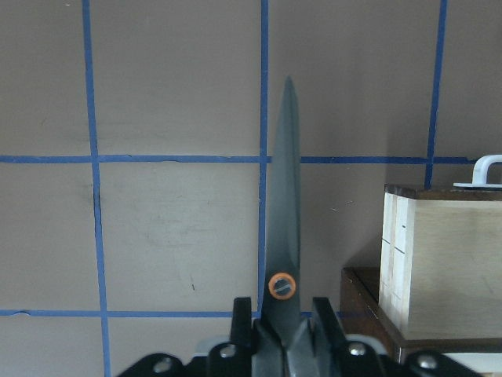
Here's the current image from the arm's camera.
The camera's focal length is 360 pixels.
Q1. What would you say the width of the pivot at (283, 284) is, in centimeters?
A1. 1.1 centimeters

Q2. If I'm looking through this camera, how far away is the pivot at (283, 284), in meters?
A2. 0.141 meters

